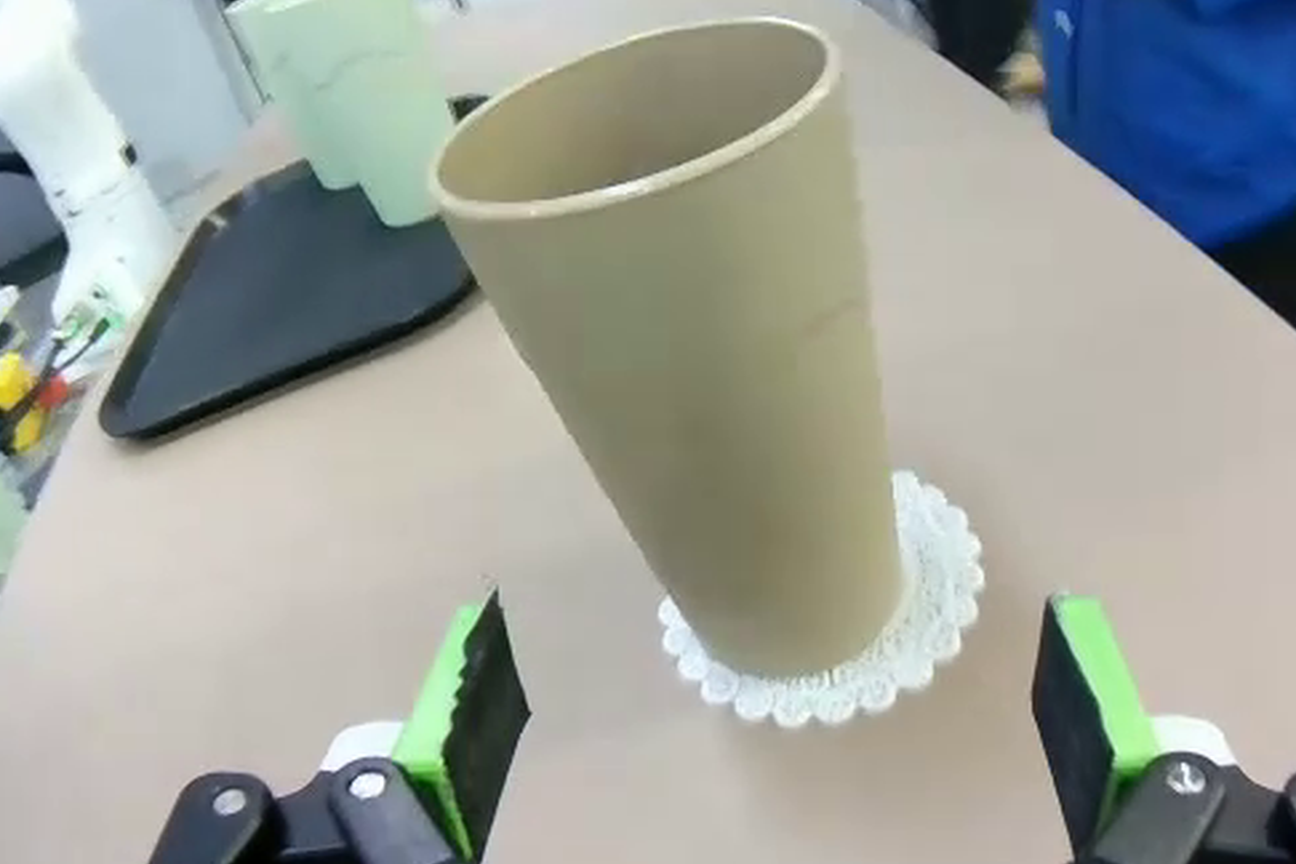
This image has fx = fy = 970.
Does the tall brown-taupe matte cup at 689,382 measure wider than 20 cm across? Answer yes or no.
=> no
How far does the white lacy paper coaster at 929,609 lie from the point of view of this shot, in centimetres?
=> 26.4
